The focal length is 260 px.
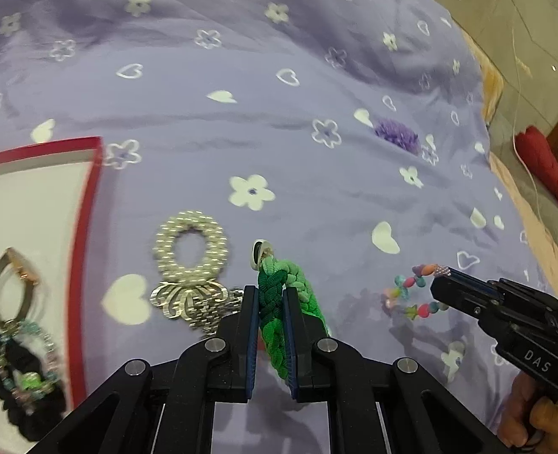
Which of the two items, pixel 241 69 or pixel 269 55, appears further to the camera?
pixel 269 55

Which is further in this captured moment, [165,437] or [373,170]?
[373,170]

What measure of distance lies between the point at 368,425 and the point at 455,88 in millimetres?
786

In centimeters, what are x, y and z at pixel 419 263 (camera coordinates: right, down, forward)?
(15.4, 4.0, 25.6)

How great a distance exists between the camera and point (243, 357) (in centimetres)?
7.5

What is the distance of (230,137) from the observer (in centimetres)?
27.1

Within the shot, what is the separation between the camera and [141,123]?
25.0 centimetres

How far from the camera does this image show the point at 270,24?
368 mm

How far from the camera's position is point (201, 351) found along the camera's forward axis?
75mm

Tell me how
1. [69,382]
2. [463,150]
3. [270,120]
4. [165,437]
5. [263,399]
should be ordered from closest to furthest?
[165,437], [69,382], [263,399], [270,120], [463,150]

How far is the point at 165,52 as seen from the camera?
30.5 centimetres

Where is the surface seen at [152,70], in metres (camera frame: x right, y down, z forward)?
(-0.173, -0.218, 0.286)

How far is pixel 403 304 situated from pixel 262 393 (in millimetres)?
151

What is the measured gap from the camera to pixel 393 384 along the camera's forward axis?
2.46 inches

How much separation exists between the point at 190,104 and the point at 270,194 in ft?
0.509

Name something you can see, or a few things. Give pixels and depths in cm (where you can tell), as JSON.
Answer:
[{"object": "black scrunchie", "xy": [43, 418]}, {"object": "red box", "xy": [82, 246], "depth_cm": 15.6}, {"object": "silver bow", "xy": [191, 297], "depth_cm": 17.0}, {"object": "green braided bracelet", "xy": [277, 306]}, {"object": "purple bedspread", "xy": [281, 140], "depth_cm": 29.2}, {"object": "purple fluffy scrunchie", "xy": [396, 135], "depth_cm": 36.4}]

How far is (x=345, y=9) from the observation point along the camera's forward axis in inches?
14.39

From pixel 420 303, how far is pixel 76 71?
0.521 metres
